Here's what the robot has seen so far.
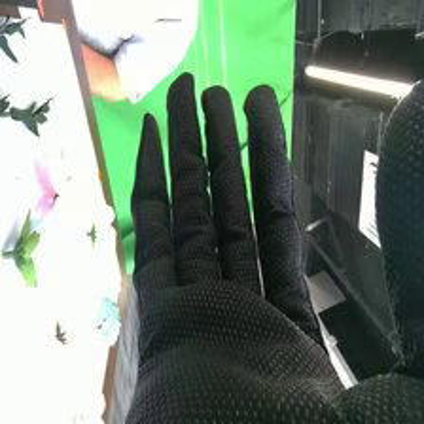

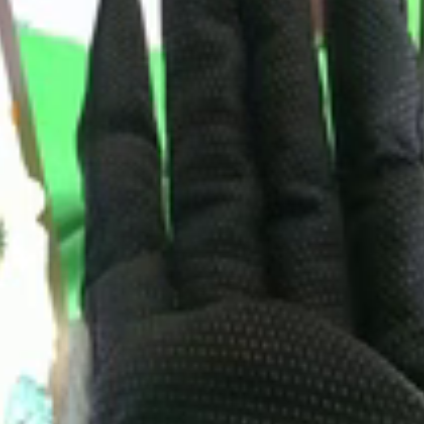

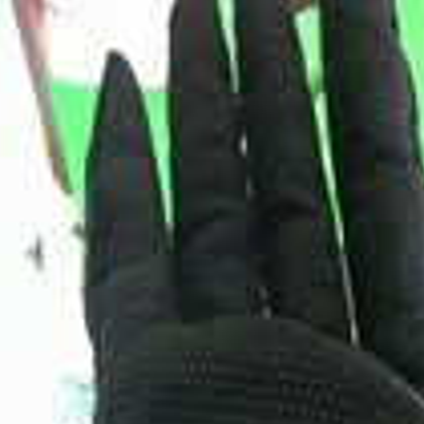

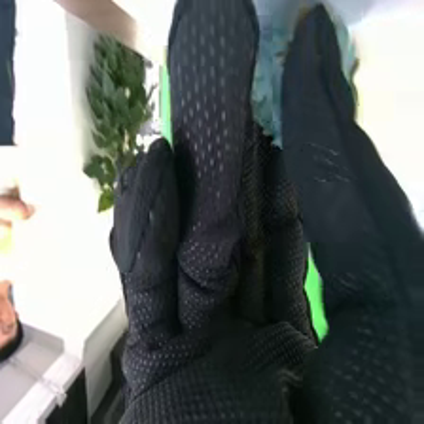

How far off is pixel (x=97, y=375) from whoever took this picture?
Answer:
277.9 cm
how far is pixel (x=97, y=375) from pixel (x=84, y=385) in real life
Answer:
15.3 cm
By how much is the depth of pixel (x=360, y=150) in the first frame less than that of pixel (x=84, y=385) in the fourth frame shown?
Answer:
72.3 cm
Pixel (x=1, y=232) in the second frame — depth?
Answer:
37.3 cm
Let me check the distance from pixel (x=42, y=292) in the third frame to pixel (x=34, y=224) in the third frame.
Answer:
3.4 cm
